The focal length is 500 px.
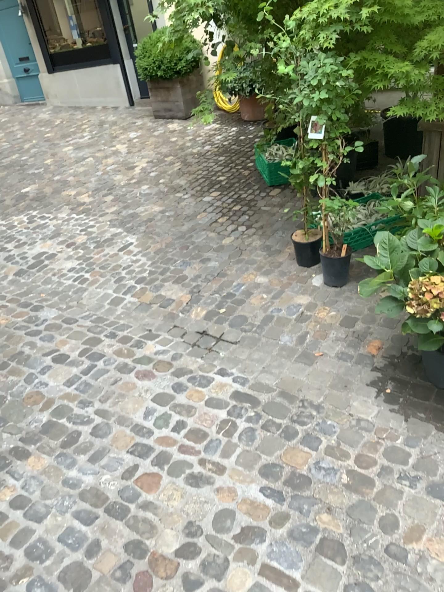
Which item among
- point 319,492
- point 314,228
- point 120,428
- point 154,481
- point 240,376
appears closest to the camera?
point 319,492

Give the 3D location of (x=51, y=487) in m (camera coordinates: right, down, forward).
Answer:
(-0.67, 0.78, 1.94)

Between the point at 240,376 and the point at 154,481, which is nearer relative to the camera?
the point at 154,481

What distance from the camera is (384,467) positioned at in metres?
1.82

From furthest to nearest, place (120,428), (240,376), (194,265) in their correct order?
(194,265) → (240,376) → (120,428)

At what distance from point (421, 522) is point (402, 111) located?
1.97m

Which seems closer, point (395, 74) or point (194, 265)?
point (395, 74)

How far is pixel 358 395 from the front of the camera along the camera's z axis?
219 centimetres

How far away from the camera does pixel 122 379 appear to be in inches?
96.7

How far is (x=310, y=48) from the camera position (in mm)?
2676

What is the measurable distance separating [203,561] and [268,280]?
6.01ft

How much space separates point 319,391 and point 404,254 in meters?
0.73

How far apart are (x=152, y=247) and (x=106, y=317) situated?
0.90 meters

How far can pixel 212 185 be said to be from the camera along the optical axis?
186 inches

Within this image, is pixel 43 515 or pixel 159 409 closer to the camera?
pixel 43 515

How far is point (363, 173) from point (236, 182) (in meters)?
1.16

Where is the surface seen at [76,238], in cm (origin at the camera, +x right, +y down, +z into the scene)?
(-119, -42, 409)

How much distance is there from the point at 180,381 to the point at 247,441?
52cm

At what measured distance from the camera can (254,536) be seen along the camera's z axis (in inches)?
65.0

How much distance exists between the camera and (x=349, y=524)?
1649 millimetres

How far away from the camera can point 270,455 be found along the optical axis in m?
1.94

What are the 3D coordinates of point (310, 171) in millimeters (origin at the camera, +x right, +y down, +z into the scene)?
(531, -707, 2955)

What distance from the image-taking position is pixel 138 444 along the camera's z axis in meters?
2.07
